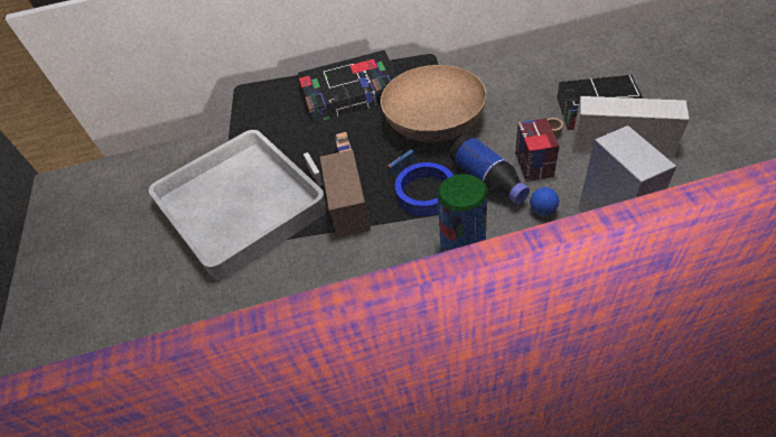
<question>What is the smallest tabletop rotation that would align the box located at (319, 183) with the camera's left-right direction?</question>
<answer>65°</answer>
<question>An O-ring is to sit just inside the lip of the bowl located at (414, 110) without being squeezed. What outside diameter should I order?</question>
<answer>18 cm</answer>
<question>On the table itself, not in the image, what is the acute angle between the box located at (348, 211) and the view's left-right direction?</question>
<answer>79°</answer>
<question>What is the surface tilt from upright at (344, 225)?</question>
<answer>0°</answer>
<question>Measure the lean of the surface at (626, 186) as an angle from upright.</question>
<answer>0°</answer>
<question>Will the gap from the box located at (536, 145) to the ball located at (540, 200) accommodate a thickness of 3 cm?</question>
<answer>Yes</answer>
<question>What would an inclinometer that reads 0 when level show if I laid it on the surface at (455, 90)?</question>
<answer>48°</answer>
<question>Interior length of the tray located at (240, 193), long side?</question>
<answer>22 cm</answer>
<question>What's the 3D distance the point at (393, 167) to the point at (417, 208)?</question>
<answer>10 cm</answer>
